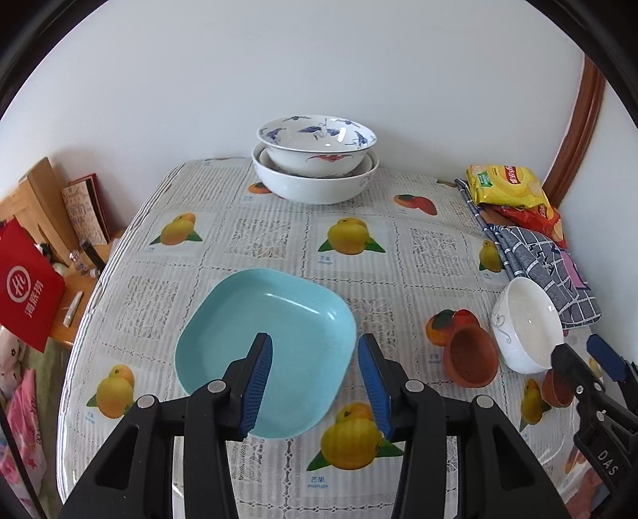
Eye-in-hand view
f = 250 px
The z-distance from the camera to the point at x=270, y=183 is 31 centimetres.
The vector from the point at x=459, y=303 to the point at x=270, y=183 has a length of 29 centimetres.
The estimated depth of the point at x=404, y=287 from the camera is 28 centimetres.
Depth comparison of the point at x=220, y=409 and the point at x=314, y=70: the farther is the point at x=314, y=70.
The direct distance between the point at x=408, y=306 and the point at x=220, y=409 works out to 24 centimetres.
